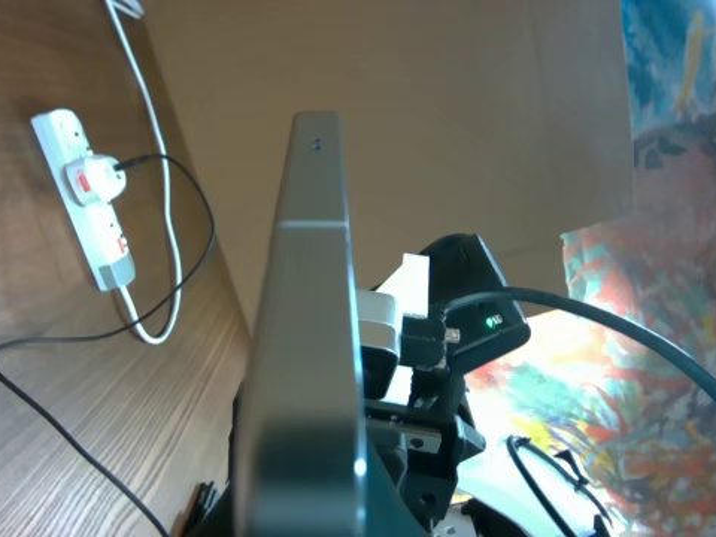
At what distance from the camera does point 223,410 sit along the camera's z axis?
0.797 metres

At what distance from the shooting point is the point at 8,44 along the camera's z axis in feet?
1.519

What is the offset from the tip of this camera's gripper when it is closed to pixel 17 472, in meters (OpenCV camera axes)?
(-0.269, 0.133, 0.274)

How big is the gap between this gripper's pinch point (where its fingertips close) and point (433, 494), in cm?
15.1

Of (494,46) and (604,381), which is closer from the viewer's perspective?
(494,46)

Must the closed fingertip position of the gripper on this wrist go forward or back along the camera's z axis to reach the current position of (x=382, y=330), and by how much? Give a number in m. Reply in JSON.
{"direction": "forward", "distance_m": 0.068}

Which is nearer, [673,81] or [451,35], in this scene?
[451,35]

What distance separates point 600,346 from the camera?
2996 millimetres

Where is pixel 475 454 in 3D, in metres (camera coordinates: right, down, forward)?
(0.073, 0.117, 0.311)

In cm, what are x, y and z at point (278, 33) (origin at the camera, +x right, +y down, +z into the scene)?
(-13.9, -40.6, 82.4)

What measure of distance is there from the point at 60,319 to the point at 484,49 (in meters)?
0.758

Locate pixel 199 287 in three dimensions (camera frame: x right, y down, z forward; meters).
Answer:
(-0.273, 0.032, 0.810)

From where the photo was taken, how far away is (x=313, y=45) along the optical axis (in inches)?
32.70

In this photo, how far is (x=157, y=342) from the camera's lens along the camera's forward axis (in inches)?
24.77

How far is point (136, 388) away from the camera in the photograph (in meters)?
0.560

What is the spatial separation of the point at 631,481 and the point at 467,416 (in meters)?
3.641

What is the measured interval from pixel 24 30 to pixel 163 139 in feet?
0.991

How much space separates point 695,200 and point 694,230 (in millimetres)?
161

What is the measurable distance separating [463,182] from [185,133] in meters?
0.524

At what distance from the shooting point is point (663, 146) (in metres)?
2.571

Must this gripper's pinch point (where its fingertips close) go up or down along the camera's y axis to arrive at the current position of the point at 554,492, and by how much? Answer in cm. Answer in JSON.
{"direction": "down", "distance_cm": 13.5}

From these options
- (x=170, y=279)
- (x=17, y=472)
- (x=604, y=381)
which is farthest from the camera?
(x=604, y=381)

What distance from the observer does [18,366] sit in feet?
1.287

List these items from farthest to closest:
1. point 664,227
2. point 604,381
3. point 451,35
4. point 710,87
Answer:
1. point 604,381
2. point 664,227
3. point 710,87
4. point 451,35

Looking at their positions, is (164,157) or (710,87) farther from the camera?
(710,87)

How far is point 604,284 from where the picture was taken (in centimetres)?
282.7

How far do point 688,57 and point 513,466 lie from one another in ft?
9.101
